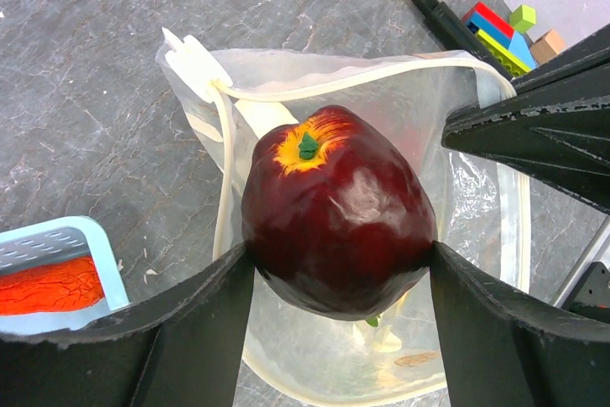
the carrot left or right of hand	Left
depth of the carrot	26 cm
